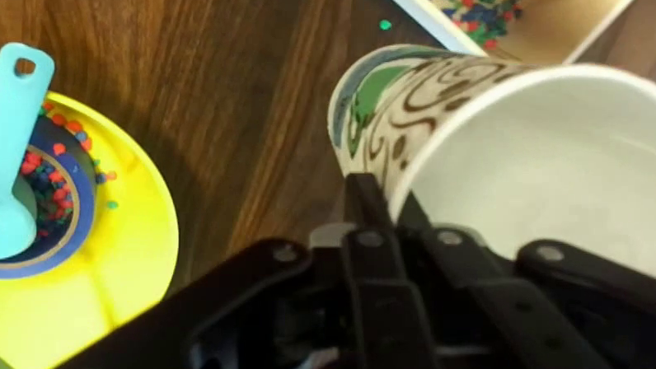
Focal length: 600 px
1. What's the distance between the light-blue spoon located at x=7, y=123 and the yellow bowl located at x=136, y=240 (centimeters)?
Estimated: 11.5 centimeters.
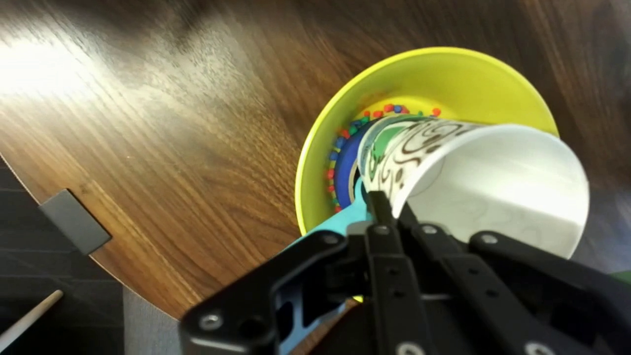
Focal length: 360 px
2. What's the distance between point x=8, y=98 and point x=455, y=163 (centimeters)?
Estimated: 30.5 centimeters.
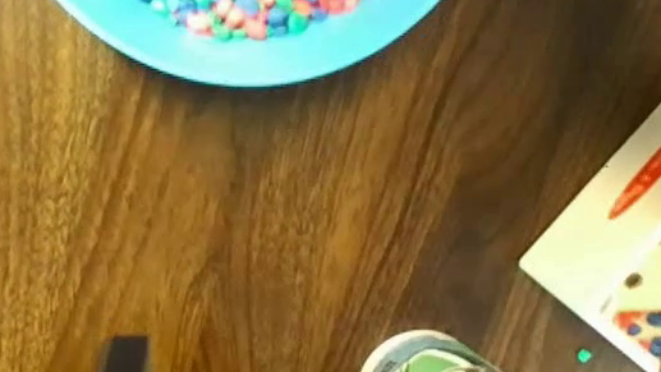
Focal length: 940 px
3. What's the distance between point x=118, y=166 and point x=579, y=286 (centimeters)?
Estimated: 20.0 centimeters.
